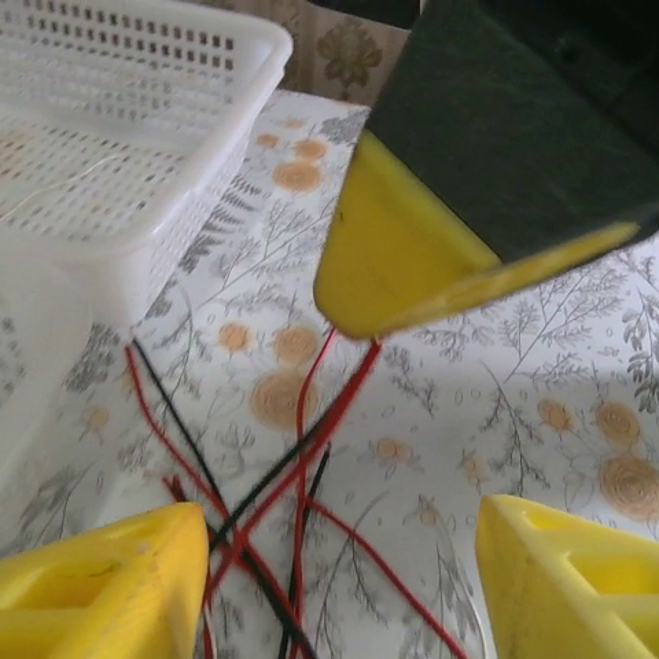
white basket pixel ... [95, 165]
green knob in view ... N.
